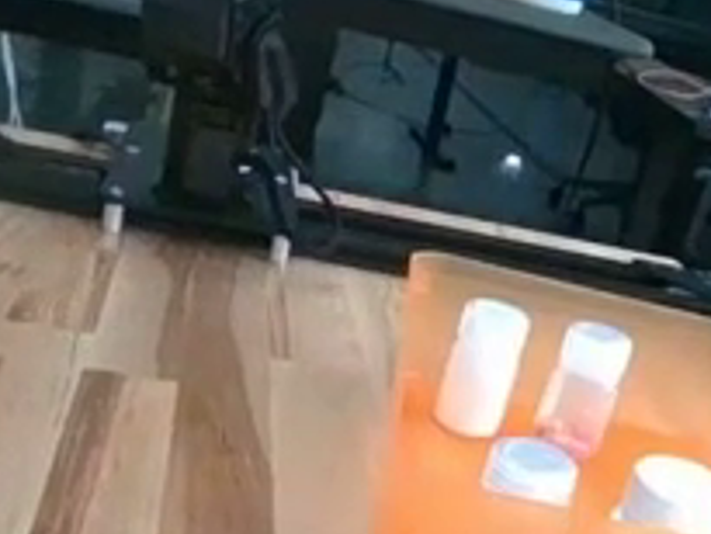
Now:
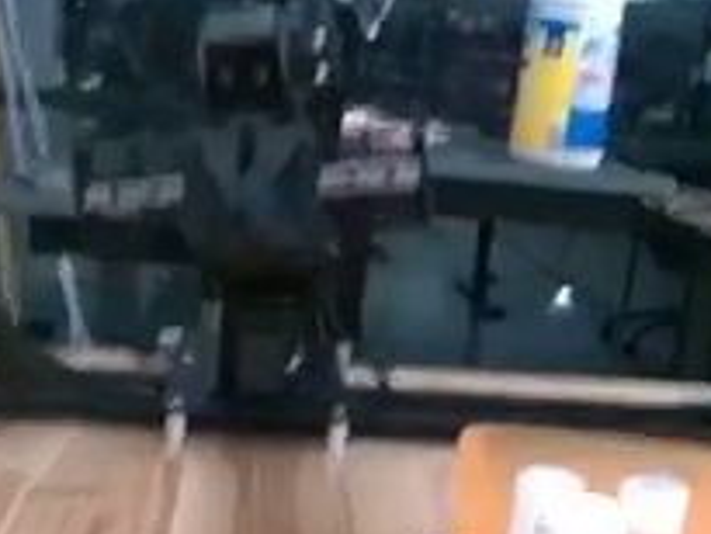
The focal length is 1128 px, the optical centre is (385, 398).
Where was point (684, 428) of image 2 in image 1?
[632, 287]
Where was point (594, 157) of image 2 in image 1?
[575, 6]
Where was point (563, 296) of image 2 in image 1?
[515, 158]
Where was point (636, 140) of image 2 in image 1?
[614, 4]
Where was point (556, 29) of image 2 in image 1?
out of view
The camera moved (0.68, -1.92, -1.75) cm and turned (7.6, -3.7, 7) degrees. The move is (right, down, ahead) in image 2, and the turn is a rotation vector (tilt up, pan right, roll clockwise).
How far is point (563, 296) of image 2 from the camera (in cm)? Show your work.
In image 1: (515, 158)
Lens distortion: small
Corrected for the turn = (515, 158) rotated by (-7.6, 3.7, -7) degrees = (565, 291)
Disparity in y = 291 − 296 = -5 px, too small to triangulate
Estimated depth ≈ 338.8 cm
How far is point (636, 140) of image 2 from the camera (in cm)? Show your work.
In image 1: (614, 4)
Lens distortion: small
Corrected for the turn = (614, 4) rotated by (-7.6, 3.7, -7) degrees = (641, 133)
Disparity in y = 133 − 140 = -7 px, too small to triangulate
Estimated depth ≈ 361.6 cm
